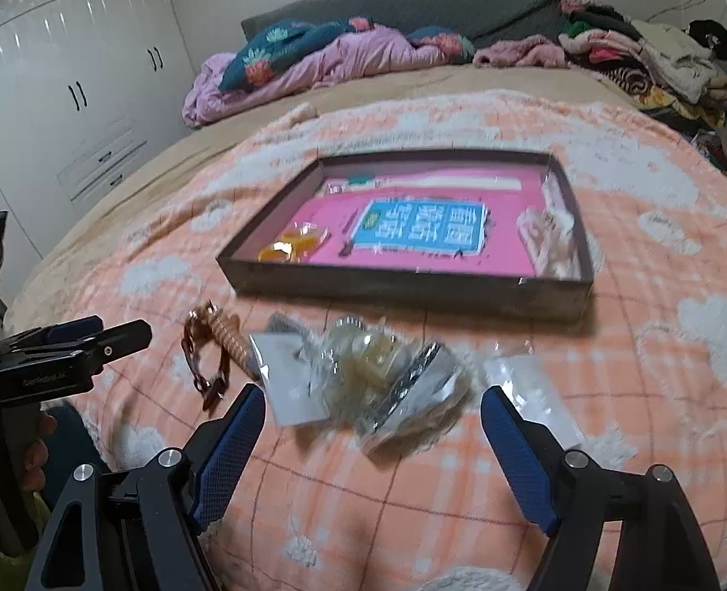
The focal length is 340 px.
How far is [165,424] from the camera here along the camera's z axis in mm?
226

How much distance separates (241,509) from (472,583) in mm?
146

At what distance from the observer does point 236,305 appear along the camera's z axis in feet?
0.966

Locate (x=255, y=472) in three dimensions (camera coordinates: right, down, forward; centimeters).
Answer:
(-7.0, 11.3, 18.4)

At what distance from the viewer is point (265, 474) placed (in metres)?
0.183

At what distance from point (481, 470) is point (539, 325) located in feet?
0.356

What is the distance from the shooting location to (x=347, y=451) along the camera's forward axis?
184mm

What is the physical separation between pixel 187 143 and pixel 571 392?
155.8cm

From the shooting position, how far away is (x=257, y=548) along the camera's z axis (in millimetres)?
159

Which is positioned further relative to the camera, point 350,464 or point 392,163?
point 392,163

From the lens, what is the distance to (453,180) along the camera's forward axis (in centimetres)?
36.8

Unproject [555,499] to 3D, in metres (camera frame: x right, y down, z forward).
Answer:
(0.046, 0.049, 0.059)

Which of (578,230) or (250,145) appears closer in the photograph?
(578,230)

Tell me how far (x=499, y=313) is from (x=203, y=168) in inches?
30.04

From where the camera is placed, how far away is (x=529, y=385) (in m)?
0.176

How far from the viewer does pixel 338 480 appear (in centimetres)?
17.2

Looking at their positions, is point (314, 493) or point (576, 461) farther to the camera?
point (314, 493)

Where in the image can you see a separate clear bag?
(531,396)
